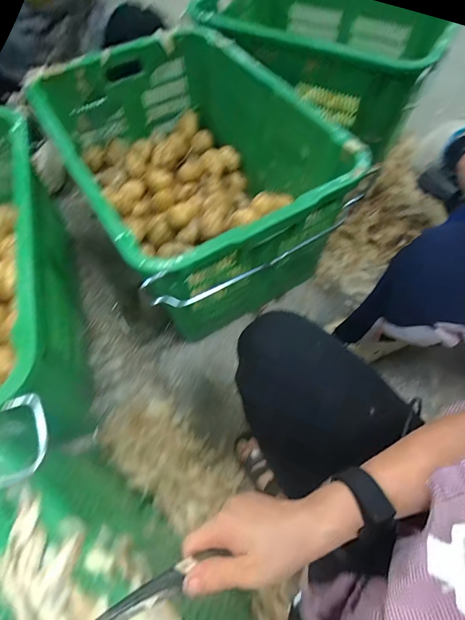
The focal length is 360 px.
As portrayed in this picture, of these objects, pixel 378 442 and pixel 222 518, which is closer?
pixel 222 518

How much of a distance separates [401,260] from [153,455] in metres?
0.578

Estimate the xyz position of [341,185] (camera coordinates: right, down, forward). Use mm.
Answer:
(180, -206, 588)

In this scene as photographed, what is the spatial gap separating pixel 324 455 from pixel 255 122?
0.709 m

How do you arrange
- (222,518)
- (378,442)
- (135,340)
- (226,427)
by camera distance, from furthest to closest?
(135,340) → (226,427) → (378,442) → (222,518)

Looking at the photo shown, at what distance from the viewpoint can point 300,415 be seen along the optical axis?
18.11 inches

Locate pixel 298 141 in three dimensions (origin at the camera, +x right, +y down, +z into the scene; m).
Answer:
(0.136, -0.348, 0.733)

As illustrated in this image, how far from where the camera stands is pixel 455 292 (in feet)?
1.679

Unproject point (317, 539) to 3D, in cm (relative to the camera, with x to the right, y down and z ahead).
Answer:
(7.1, 19.0, 29.5)

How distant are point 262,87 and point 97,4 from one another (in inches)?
17.97

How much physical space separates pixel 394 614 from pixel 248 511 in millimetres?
130

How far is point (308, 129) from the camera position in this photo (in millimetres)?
678

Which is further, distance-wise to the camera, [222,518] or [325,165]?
[325,165]

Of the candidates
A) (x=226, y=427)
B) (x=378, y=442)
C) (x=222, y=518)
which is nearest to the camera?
(x=222, y=518)

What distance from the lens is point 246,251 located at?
0.650 metres

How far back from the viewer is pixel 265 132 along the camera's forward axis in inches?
31.89

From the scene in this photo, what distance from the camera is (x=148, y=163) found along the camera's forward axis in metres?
0.907

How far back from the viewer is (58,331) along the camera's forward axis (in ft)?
1.973

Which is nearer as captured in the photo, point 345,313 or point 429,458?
point 429,458

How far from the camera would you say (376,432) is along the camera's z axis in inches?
17.66

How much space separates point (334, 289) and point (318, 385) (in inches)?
19.90

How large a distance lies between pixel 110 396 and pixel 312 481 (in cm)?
49.1

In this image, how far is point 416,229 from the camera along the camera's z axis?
3.140 feet
